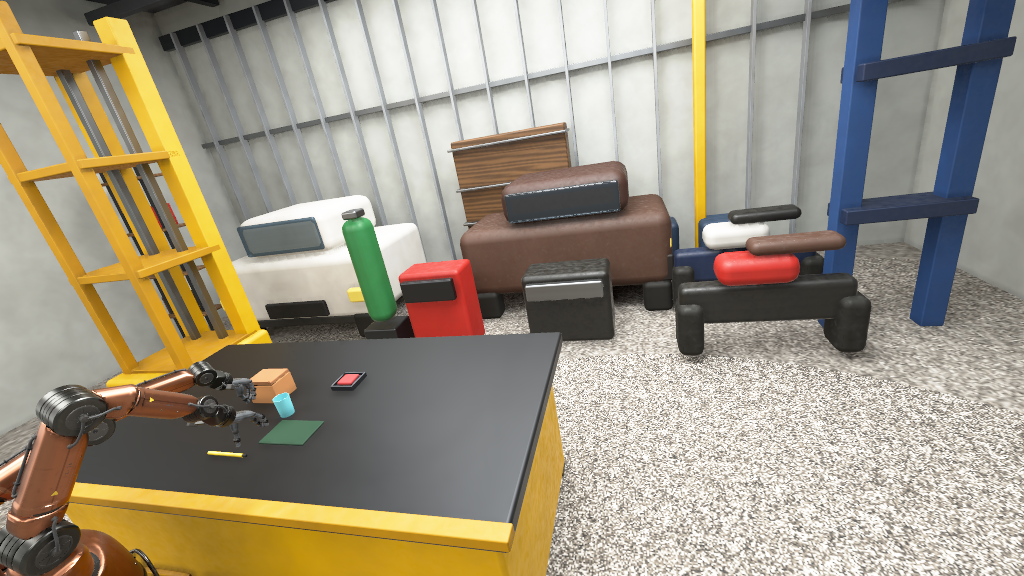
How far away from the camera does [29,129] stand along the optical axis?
4276 millimetres

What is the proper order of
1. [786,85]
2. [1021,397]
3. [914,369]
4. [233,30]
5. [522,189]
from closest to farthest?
[1021,397] < [914,369] < [522,189] < [786,85] < [233,30]

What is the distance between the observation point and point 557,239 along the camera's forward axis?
12.975 ft

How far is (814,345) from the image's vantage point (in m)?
3.092

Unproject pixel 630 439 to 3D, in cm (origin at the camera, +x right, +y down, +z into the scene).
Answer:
(71.7, 91.6, 254.0)

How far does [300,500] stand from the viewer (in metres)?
1.384

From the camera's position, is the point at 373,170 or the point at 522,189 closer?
the point at 522,189

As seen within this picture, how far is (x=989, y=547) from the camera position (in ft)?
5.492

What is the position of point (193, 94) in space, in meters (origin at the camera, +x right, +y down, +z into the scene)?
(-4.418, -2.684, 5.823)

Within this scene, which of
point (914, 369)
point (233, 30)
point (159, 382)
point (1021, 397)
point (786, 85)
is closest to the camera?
point (159, 382)

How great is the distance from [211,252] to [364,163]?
2651mm

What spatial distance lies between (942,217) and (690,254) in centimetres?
158.2

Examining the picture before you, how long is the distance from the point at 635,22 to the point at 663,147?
1291 mm

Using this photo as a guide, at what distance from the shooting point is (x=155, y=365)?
3366 millimetres

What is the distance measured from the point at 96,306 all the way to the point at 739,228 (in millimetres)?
5075

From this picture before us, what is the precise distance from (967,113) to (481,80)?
4.121 m

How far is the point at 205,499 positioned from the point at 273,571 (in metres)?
0.457

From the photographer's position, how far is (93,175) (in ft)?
8.912

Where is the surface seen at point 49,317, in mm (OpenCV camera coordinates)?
(-4765, 304, 4325)

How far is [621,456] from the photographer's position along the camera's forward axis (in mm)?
2429

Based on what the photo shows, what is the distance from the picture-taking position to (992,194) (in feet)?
11.079

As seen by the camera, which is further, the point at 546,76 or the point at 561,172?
the point at 546,76

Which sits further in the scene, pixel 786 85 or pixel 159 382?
pixel 786 85
